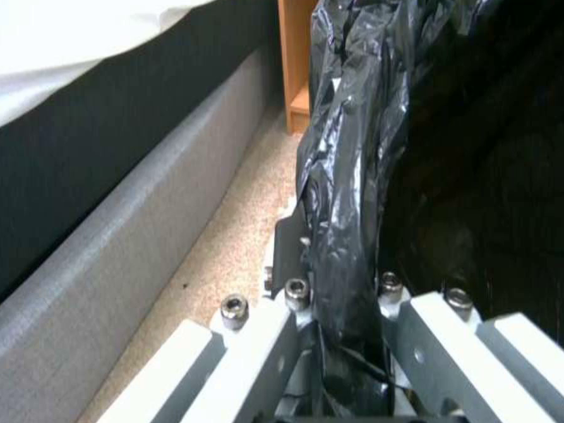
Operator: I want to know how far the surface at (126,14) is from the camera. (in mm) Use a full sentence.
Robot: The z-distance from the camera to the surface at (126,14) is 385 mm.
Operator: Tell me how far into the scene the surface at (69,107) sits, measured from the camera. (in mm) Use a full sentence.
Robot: From where the picture was taken, the surface at (69,107) is about 355 mm away.
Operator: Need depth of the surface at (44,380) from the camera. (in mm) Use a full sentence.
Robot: The surface at (44,380) has a depth from the camera of 381 mm.
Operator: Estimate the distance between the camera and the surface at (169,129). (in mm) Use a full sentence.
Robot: The surface at (169,129) has a depth from the camera of 514 mm.
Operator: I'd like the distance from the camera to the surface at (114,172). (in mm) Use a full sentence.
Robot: The camera's distance to the surface at (114,172) comes out to 438 mm.
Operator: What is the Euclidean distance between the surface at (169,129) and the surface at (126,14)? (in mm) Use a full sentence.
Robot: The distance from the surface at (169,129) to the surface at (126,14) is 153 mm.
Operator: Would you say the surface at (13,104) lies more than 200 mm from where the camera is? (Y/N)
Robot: Y
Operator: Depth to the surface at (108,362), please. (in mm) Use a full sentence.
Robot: Looking through the camera, the surface at (108,362) is about 471 mm away.
